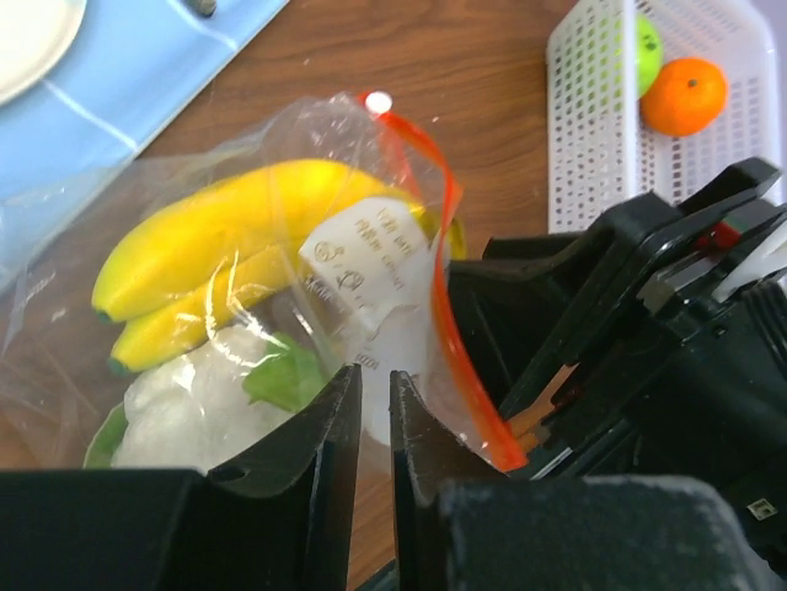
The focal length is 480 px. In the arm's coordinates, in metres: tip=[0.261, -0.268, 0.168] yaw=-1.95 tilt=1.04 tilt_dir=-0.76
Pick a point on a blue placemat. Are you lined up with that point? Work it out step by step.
Blue placemat: at (140, 58)
Where the gripper would land if lowered vertically: (288, 366)
Error right in the picture ≈ -0.060 m
Error up in the picture ≈ 0.160 m
Picture right, in the arm's axes = (cos(yaw), sin(yaw)) = (cos(-1.95), sin(-1.95)) = (-0.370, -0.929)
Picture up, in the arm's axes = (-sin(yaw), cos(yaw)) = (0.929, -0.370)
Move = error right * picture right + error up * picture up = -0.060 * (-0.370, -0.929) + 0.160 * (0.929, -0.370) = (0.171, -0.003) m
Goal = tip + move = (0.261, -0.268) + (0.171, -0.003) = (0.432, -0.271) m
Distance to move = sqrt(0.171^2 + (-0.003)^2) = 0.171 m
Lined up (within 0.02 m)? 0.171 >= 0.02, so no
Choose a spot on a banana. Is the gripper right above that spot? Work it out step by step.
Banana: at (266, 206)
Where the gripper would land if lowered vertically: (288, 366)
Error right in the picture ≈ -0.008 m
Error up in the picture ≈ 0.074 m
Picture right, in the arm's axes = (cos(yaw), sin(yaw)) = (cos(-1.95), sin(-1.95)) = (-0.370, -0.929)
Picture up, in the arm's axes = (-sin(yaw), cos(yaw)) = (0.929, -0.370)
Move = error right * picture right + error up * picture up = -0.008 * (-0.370, -0.929) + 0.074 * (0.929, -0.370) = (0.072, -0.020) m
Goal = tip + move = (0.261, -0.268) + (0.072, -0.020) = (0.333, -0.288) m
Distance to move = sqrt(0.072^2 + (-0.020)^2) = 0.075 m
Lined up (within 0.02 m)? 0.075 >= 0.02, so no
